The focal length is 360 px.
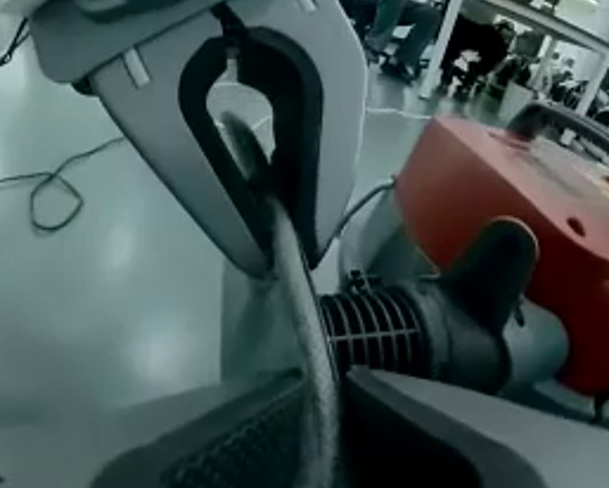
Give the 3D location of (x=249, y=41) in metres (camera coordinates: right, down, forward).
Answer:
(-0.022, -0.076, 0.121)

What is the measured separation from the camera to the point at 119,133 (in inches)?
36.66

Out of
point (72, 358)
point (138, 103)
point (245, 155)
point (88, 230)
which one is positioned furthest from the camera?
point (88, 230)

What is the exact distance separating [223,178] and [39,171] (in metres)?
0.871

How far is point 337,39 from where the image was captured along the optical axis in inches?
4.77

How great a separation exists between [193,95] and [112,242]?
0.616 m

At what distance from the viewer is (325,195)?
140 mm

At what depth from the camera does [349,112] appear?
5.17 inches

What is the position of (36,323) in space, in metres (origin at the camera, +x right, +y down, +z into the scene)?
(-0.418, 0.135, 0.496)

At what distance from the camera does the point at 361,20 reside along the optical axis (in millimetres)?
1997

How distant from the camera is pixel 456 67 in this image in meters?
2.430

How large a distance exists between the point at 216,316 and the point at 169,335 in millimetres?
82

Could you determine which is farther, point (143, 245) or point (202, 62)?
point (143, 245)

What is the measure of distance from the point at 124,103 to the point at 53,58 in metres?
0.031

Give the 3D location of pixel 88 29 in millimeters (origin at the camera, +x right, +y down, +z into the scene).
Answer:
(-78, -73, 102)

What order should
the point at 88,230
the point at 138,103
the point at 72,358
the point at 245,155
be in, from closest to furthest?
1. the point at 138,103
2. the point at 245,155
3. the point at 72,358
4. the point at 88,230

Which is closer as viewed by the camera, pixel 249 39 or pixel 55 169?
pixel 249 39

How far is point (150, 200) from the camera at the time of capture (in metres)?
0.756

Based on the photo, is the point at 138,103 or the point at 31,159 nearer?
the point at 138,103

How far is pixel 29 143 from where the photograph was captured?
815mm

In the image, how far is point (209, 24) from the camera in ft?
0.363

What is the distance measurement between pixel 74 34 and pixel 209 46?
0.162 ft

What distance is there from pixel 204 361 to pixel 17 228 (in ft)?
1.538
